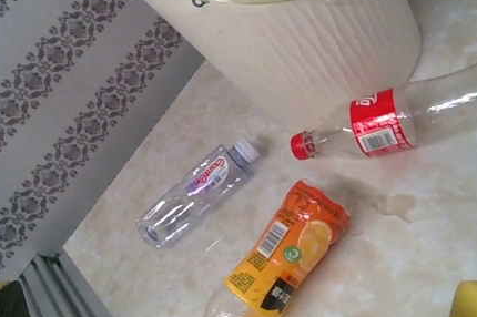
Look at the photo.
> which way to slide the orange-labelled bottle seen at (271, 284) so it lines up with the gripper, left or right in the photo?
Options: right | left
left
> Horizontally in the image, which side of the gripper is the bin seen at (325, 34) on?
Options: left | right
right
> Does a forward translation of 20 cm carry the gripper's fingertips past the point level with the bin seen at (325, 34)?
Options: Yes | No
No
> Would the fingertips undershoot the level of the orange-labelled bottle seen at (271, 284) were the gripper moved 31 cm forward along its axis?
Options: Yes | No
No
